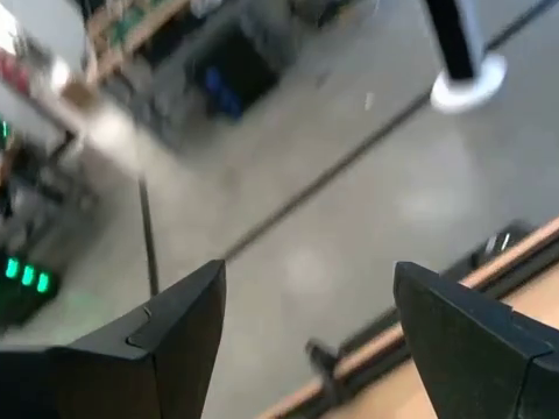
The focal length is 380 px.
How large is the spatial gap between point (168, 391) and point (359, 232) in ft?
5.236

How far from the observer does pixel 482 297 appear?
81 millimetres

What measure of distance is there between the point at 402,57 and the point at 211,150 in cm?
141.4

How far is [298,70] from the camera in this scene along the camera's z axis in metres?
2.776

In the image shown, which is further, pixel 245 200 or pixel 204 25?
pixel 204 25

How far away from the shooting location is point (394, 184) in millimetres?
1665

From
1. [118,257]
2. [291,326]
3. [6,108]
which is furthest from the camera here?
[6,108]

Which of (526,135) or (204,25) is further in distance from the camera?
(204,25)

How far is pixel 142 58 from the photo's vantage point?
9.064 ft

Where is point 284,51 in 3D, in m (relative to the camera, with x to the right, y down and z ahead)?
(0.038, -1.299, 3.117)

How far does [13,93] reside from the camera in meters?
3.022

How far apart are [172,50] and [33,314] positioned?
2316 millimetres

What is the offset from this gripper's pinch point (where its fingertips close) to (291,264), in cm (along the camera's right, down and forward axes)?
(4.7, 23.1, 160.8)

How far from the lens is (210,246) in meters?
2.130

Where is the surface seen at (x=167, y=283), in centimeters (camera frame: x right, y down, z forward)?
(-65.2, 42.8, 215.1)

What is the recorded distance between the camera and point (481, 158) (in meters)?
1.502

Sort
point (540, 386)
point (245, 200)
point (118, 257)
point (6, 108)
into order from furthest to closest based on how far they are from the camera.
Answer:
point (6, 108) > point (118, 257) > point (245, 200) > point (540, 386)

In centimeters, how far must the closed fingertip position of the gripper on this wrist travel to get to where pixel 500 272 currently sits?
36.9

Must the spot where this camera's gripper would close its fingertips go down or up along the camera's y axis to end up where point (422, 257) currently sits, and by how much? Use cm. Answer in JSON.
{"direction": "down", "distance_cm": 15.7}

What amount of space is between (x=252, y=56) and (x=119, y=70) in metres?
0.990

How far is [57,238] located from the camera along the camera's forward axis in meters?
3.222

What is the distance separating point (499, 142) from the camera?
1502mm

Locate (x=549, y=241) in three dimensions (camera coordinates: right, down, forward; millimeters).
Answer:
(271, 32, 387)

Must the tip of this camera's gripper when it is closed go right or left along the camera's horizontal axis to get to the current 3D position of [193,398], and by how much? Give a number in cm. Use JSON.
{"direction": "left", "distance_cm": 2.4}

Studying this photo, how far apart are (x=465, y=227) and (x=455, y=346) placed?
56.74 inches

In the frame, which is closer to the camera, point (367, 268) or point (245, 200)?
point (367, 268)

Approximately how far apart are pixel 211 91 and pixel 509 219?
2139mm
